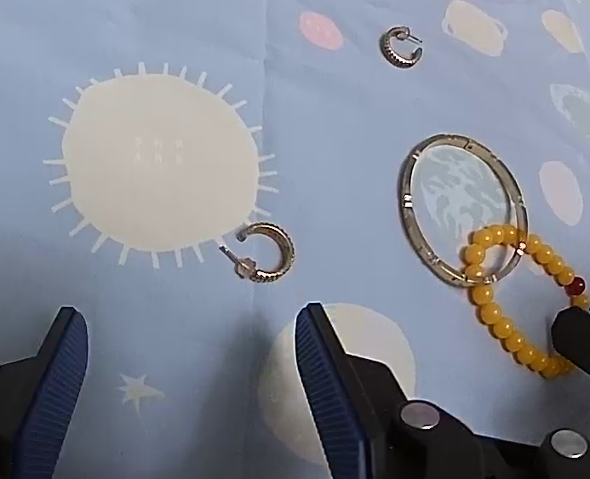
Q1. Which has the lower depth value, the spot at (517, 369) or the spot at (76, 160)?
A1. The spot at (76, 160).

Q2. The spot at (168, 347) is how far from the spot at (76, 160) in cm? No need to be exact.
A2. ~6 cm.

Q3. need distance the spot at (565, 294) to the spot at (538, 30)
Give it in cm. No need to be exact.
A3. ~15 cm.

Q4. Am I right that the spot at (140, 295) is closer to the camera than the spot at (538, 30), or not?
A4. Yes.

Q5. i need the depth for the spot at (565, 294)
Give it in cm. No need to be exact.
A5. ~19 cm.

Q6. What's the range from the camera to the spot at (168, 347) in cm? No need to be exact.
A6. ~13 cm.

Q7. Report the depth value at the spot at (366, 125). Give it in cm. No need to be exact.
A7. ~18 cm.

